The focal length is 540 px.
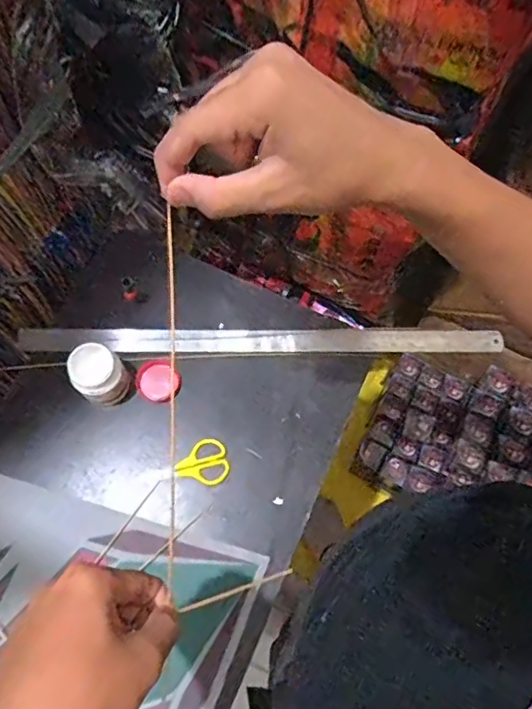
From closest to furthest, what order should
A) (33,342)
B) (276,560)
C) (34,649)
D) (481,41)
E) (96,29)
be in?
(34,649)
(481,41)
(276,560)
(33,342)
(96,29)

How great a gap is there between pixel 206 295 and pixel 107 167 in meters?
0.273

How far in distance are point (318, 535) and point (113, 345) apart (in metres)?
0.778

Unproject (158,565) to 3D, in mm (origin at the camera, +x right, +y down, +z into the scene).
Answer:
(-122, 240, 618)

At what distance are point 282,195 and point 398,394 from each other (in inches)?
43.62

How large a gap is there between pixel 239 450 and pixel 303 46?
449 mm

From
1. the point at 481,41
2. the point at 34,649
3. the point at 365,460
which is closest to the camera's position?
the point at 34,649

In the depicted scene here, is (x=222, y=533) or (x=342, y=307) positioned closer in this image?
(x=222, y=533)

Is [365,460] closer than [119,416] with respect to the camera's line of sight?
No

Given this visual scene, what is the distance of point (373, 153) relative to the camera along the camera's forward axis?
0.285 meters

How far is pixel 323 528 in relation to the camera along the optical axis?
127.3 cm

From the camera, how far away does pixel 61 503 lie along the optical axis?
63.5 centimetres

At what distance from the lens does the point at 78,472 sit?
647mm

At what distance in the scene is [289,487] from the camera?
651 mm

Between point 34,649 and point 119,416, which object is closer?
point 34,649

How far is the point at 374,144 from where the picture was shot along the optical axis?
28.6 centimetres

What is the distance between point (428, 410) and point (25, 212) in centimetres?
99.1

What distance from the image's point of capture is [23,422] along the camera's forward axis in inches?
25.88

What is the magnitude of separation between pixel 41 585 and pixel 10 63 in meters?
0.577

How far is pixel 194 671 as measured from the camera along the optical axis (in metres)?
0.581

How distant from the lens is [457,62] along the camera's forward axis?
493 mm

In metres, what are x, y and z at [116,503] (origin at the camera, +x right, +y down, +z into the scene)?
(-0.176, 0.176, 0.641)

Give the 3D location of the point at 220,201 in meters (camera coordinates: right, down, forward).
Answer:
(-0.025, -0.084, 0.297)
